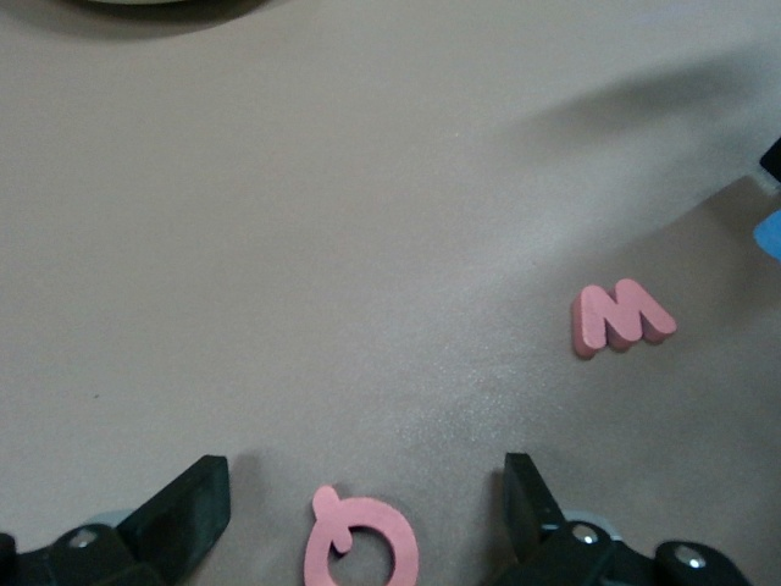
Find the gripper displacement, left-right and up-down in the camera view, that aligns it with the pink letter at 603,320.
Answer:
The offset is 8.5 cm to the right and 5.4 cm up.
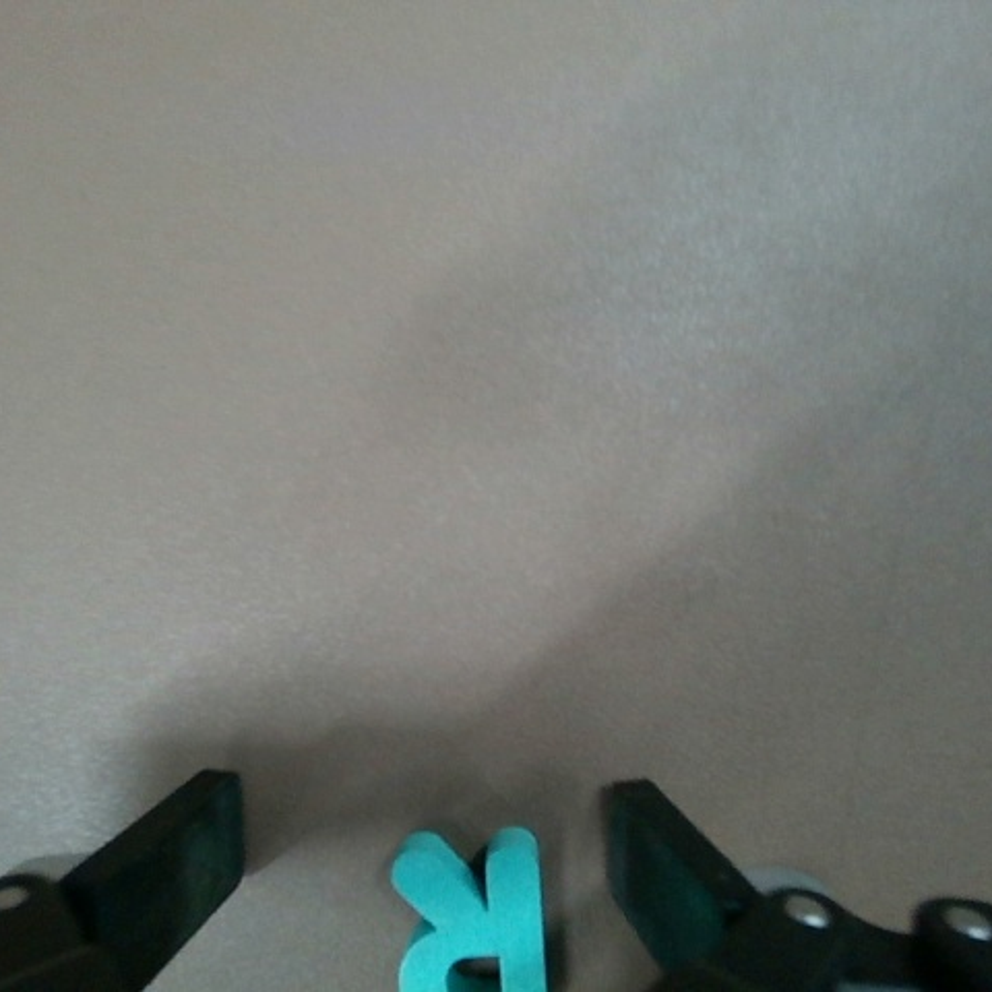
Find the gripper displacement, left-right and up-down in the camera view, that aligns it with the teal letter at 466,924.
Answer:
The offset is 0.8 cm to the right and 0.7 cm down.
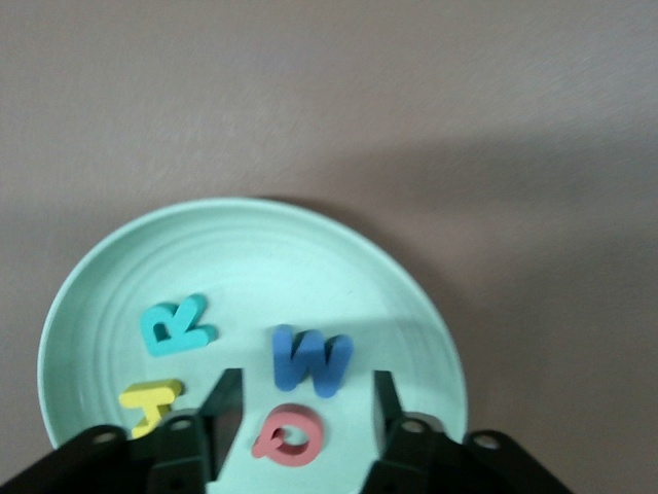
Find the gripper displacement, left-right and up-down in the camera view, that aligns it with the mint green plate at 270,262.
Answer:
The offset is 1.8 cm to the left and 5.5 cm up.
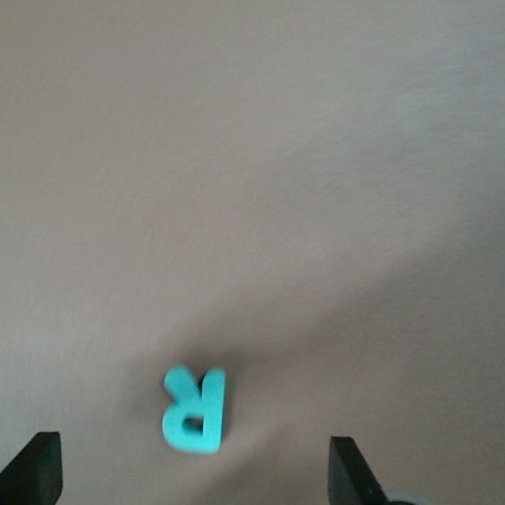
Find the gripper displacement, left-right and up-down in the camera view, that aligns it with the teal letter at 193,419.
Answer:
The offset is 0.3 cm to the left and 0.1 cm up.
